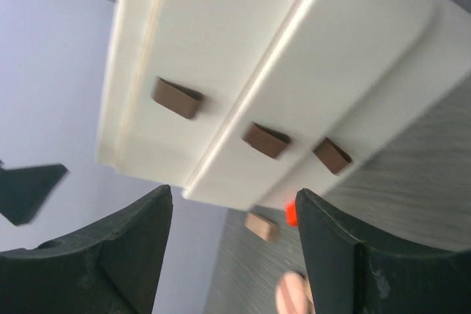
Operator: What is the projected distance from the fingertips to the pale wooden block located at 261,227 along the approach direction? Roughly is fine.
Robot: 4 in
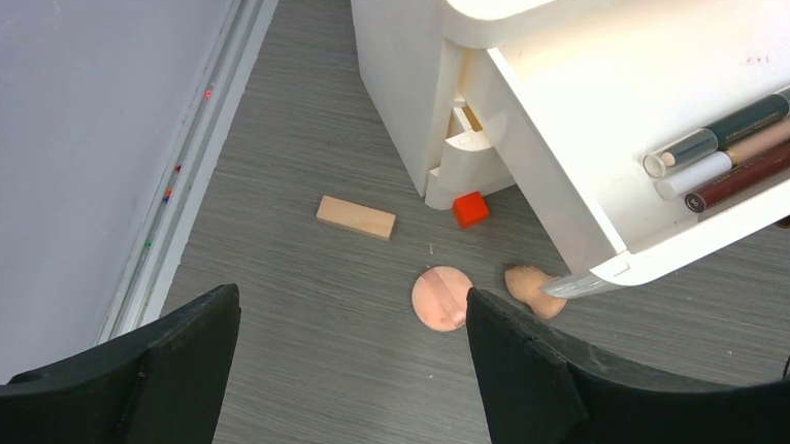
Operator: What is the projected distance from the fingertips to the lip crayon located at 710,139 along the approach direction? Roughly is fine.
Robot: 5 in
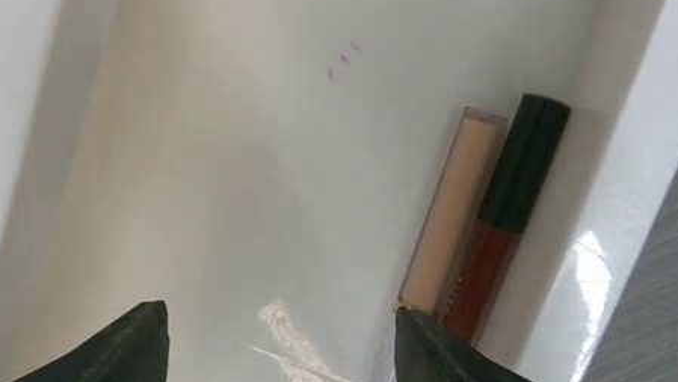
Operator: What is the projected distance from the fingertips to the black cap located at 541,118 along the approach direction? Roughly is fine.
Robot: 2 in
